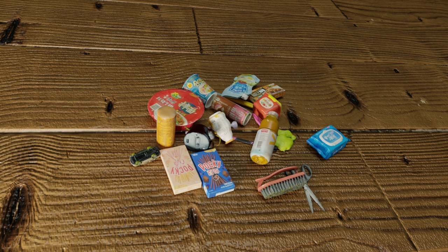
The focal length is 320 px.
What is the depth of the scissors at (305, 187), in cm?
100.1
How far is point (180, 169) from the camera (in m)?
0.957
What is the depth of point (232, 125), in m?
1.108
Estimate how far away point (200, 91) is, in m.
1.149
